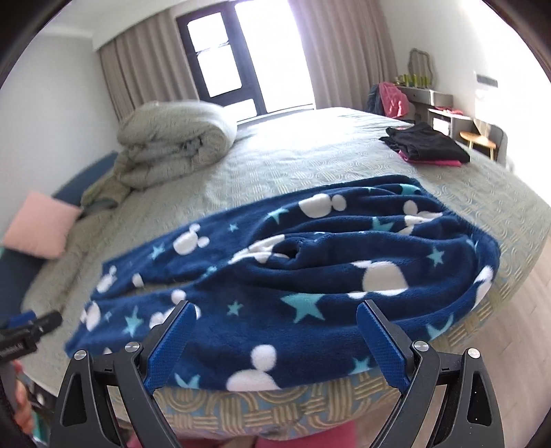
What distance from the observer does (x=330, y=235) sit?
0.288m

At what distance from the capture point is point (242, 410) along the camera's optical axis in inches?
6.99

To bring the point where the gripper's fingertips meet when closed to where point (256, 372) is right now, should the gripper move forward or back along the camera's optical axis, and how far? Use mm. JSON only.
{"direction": "forward", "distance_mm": 60}

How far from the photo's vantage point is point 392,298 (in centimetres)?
20.9

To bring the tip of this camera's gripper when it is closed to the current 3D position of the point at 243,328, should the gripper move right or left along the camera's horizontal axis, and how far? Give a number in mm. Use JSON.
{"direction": "left", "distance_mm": 40}

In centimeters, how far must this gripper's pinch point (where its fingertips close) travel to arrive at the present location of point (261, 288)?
14.5

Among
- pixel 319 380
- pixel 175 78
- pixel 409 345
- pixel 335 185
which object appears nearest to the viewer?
pixel 409 345

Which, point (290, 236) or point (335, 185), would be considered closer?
point (290, 236)

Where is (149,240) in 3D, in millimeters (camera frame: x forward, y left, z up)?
(513, 351, 6)

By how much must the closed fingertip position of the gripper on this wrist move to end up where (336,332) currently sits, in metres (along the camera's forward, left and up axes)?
(0.071, -0.061, -0.057)

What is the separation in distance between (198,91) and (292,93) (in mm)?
1165

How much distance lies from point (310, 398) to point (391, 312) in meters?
0.127

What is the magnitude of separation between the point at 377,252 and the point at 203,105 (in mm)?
1074

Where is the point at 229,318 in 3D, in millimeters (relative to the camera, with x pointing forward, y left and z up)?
(246, 57, -94)

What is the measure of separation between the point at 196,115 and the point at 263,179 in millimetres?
555

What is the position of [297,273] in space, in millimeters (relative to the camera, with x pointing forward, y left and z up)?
(269, -27, -40)

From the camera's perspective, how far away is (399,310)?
0.199 meters

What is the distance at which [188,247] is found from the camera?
0.409m

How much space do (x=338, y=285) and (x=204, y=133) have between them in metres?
0.871

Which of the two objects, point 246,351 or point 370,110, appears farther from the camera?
point 370,110

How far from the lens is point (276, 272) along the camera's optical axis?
27.6cm

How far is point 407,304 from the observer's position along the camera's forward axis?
7.81 inches

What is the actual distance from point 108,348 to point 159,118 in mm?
969

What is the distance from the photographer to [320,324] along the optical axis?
21.8 cm

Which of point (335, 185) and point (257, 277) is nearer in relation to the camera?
point (257, 277)

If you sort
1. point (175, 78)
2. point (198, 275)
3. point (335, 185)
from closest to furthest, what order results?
point (198, 275), point (335, 185), point (175, 78)

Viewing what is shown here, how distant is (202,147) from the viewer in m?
0.853
